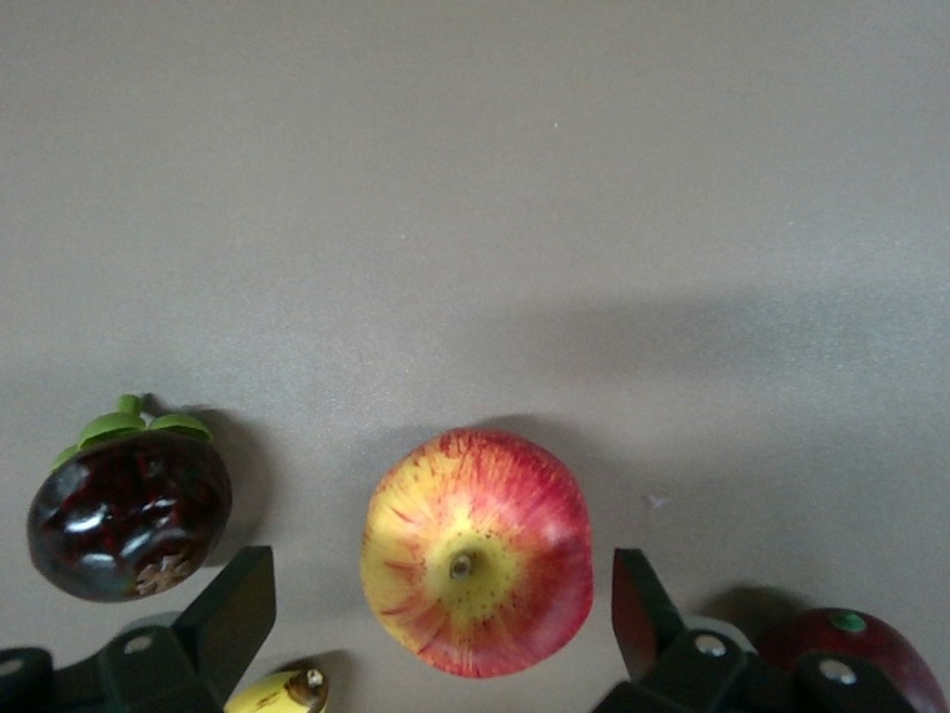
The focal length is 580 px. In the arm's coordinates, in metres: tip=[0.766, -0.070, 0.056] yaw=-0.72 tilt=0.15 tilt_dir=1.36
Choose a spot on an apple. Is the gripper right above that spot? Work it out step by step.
Apple: pixel (478, 551)
Where the gripper would land: (443, 580)
Gap right in the picture ≈ 0.010 m
Gap up in the picture ≈ 0.008 m
Picture right, in the arm's axes = (cos(yaw), sin(yaw)) = (cos(-0.72), sin(-0.72)) = (0.752, -0.659)
Picture up, in the arm's axes = (-sin(yaw), cos(yaw)) = (0.659, 0.752)
Move = gap right * picture right + gap up * picture up = 0.010 * (0.752, -0.659) + 0.008 * (0.659, 0.752) = (0.013, -0.001) m
Goal = tip + move = (0.766, -0.070) + (0.013, -0.001) = (0.779, -0.071) m
Length of the move = sqrt(0.013^2 + (-0.001)^2) = 0.013 m
Lined up (within 0.02 m)? 0.013 < 0.02, so yes
